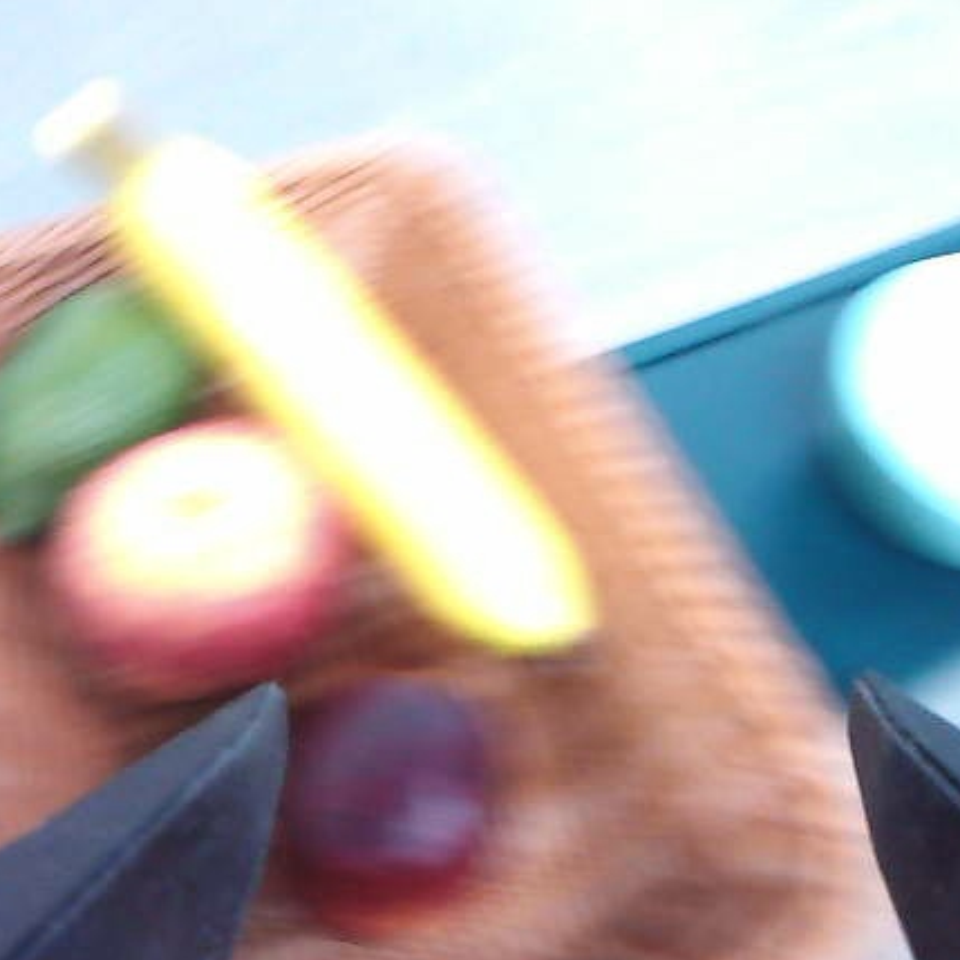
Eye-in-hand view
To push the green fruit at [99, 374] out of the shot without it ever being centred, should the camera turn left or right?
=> right
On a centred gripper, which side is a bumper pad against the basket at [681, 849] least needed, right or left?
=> left
